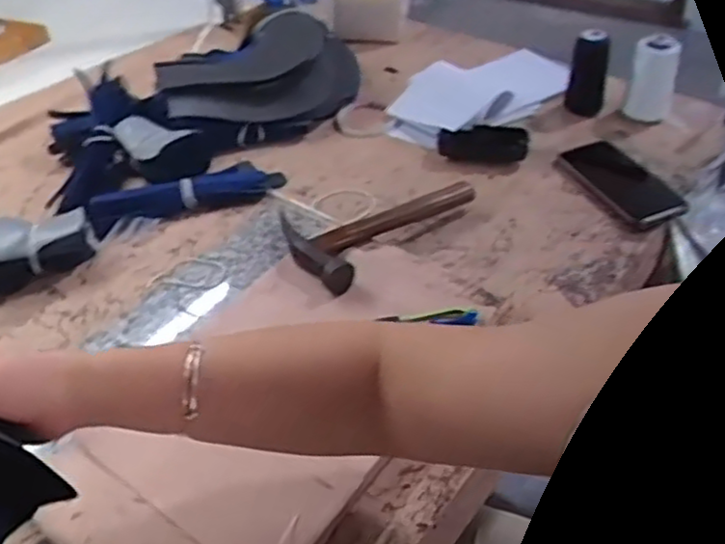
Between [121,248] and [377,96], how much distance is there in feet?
1.423

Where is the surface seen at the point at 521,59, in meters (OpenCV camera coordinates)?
(0.232, -0.311, 1.043)

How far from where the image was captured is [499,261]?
29.39 inches

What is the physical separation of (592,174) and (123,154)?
1.860ft

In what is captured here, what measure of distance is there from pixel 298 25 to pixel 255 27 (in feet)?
0.198

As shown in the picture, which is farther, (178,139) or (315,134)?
(315,134)

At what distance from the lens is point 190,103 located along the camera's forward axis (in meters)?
0.886

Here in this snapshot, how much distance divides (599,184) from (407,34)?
0.447 m

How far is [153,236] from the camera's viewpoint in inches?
31.16

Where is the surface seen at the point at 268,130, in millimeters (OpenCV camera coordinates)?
(-121, -181, 916)

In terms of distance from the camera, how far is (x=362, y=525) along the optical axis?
0.532 metres

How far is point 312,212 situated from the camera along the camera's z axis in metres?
0.798

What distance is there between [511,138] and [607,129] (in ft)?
0.460

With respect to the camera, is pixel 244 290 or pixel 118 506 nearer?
pixel 118 506

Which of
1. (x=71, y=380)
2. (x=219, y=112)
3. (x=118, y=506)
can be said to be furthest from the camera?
(x=219, y=112)

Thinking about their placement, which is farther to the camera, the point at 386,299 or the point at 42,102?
the point at 42,102

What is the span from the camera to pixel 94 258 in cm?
77.2

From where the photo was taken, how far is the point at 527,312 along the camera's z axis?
0.675 meters

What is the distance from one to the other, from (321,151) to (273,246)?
207 millimetres

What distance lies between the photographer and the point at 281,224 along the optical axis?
767 millimetres

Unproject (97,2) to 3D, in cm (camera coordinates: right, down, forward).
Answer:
(-50.4, -51.4, 135.9)

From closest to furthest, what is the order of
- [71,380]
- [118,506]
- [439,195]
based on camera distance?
1. [71,380]
2. [118,506]
3. [439,195]

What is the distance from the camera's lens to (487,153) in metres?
0.871
